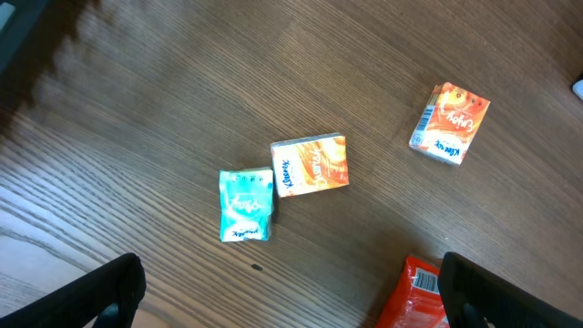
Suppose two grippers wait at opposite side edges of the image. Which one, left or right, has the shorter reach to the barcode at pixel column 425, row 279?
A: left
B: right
B
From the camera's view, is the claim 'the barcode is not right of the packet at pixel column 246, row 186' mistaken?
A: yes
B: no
A
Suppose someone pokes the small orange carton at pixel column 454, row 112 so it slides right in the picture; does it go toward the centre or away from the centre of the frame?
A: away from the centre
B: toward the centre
A
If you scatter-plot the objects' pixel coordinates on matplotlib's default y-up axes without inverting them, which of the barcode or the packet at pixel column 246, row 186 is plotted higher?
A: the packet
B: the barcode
B
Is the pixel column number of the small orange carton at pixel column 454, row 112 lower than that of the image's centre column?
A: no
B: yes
A
